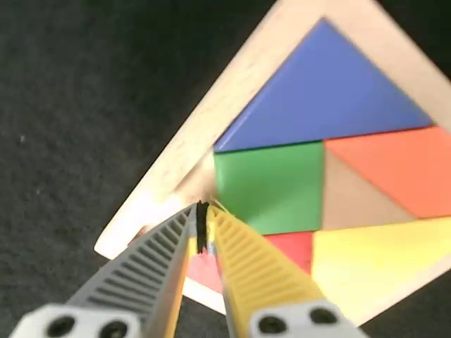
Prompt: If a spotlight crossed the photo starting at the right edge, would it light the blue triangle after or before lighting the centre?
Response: before

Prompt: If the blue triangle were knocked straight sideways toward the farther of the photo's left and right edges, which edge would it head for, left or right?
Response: left

